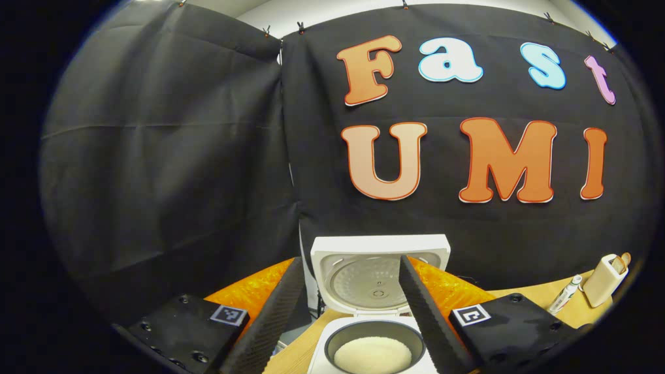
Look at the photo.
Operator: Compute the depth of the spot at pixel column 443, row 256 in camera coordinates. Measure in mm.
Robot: roughly 282 mm
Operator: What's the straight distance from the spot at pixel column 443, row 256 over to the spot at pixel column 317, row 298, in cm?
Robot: roughly 121.7 cm
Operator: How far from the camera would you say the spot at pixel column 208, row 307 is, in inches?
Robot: roughly 2.6 in
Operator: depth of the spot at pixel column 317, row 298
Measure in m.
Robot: roughly 1.218 m
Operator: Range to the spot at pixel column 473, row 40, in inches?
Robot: roughly 16.6 in
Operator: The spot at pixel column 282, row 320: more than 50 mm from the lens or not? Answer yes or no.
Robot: yes
